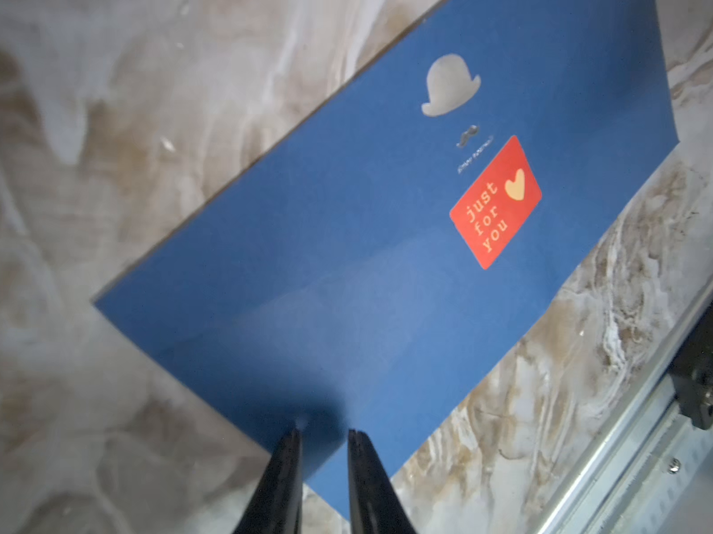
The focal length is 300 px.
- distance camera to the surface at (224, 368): 7.8 cm.
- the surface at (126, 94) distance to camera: 6.2 cm.
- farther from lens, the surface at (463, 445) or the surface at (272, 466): The surface at (463, 445).
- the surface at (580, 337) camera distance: 15.8 cm.
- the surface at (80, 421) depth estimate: 6.6 cm.
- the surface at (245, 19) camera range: 7.2 cm.
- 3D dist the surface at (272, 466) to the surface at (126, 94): 9.0 cm.
